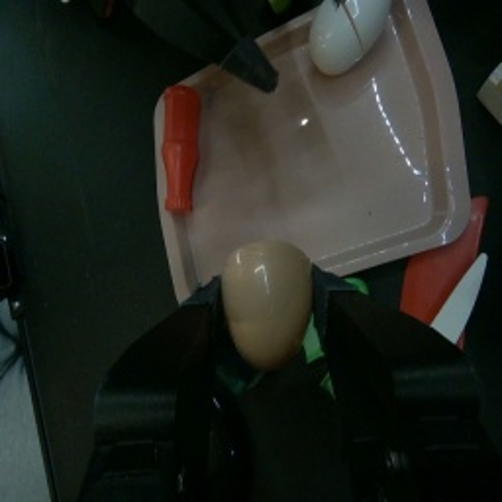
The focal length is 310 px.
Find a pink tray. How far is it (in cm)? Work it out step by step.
Location: (393, 177)
Opposite edges: (158, 170), (460, 122)
Size in the image = sqrt((460 - 158)**2 + (170 - 122)**2) = 306 px
Actual size ~ 21.8 cm
Distance = focal length * actual size / size in the image = 310 * 21.8 / 306 = 22.1 cm
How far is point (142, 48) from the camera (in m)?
0.28
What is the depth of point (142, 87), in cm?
27.9
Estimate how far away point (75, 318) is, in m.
0.28
